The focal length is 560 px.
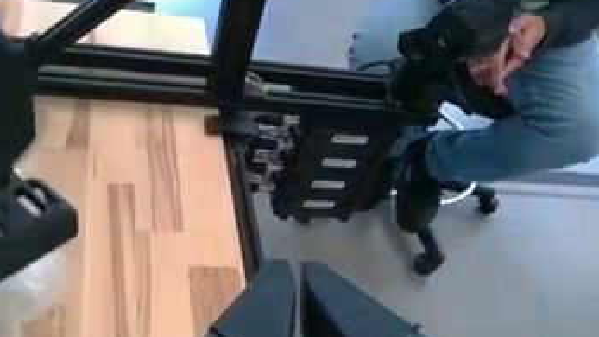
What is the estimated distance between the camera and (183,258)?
19.09 inches

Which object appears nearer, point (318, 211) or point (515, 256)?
point (318, 211)

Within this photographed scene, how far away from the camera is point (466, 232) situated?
175.6cm

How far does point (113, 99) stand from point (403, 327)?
572 mm

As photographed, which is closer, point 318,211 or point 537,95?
point 318,211

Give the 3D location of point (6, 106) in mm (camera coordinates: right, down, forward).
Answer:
(-108, -23, 197)

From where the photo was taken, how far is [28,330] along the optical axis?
39.9 centimetres

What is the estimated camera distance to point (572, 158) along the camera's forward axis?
1.173m

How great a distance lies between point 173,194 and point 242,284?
115 mm

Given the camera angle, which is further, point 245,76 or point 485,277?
point 485,277

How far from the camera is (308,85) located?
68.4 cm

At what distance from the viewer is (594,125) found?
112.2 cm

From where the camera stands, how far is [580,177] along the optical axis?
7.043 ft

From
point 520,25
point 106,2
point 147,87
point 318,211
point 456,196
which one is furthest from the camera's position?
point 456,196

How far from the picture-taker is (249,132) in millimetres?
620

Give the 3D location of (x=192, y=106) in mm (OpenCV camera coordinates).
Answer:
(-121, -70, 624)

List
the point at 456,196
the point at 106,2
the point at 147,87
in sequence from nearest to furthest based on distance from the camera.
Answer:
the point at 106,2 < the point at 147,87 < the point at 456,196

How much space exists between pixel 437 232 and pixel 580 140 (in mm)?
647

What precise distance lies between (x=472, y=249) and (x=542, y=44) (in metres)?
0.765

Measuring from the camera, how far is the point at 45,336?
400 mm

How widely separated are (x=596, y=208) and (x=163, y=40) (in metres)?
1.820

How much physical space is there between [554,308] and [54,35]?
5.122 feet

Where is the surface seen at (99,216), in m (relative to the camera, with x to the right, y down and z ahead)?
(-0.181, 0.044, 0.489)
